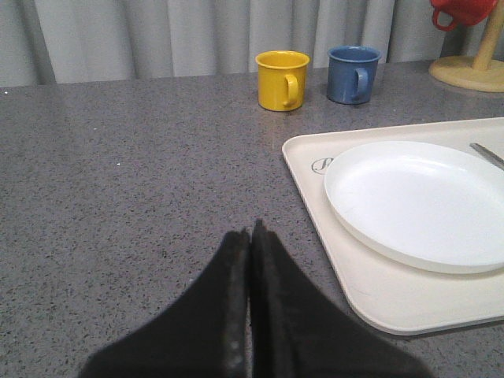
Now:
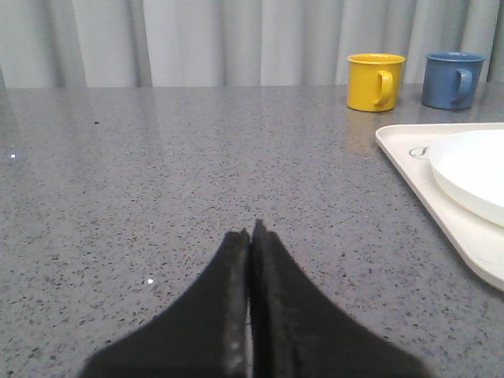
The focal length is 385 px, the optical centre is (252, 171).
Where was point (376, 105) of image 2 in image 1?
[285, 106]
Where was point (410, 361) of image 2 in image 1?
on the gripper
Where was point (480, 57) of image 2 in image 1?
[376, 55]
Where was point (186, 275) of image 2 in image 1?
hidden
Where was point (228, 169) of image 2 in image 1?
[144, 203]
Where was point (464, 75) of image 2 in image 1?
[361, 76]
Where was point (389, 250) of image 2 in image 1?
hidden
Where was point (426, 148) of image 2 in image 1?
[326, 159]
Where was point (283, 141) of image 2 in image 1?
[198, 158]
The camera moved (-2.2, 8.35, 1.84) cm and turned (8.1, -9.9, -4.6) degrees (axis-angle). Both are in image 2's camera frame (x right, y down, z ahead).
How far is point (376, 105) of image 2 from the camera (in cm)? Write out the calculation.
Match in image 1: (285, 106)
Lens distortion: small
Corrected for the turn = (285, 106) rotated by (-8.1, 9.9, 4.6) degrees = (356, 166)
Parallax in y = 166 - 105 = 61 px
Pixels from centre = 166 - 171 = -5 px
Depth = (focal length * move down - pixels from centre * move ahead) / parallax = (385 * 8.35 - (-5) * 1.84) / 61 = (3214.75 - (-9.2)) / 61 = 3223.95 / 61 = 52.9 cm
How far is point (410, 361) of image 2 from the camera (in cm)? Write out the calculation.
Match in image 1: it moves with the camera, so can't triangulate
Depth ≈ 5.9 cm
